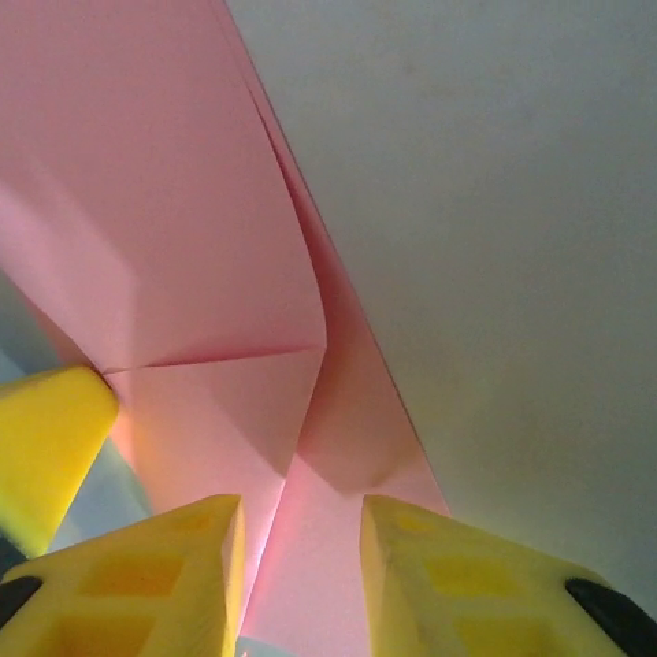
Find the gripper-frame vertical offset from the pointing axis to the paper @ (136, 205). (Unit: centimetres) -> up 5.0
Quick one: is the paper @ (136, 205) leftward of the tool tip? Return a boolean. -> True
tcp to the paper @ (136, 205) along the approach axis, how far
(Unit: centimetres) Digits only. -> 2.1
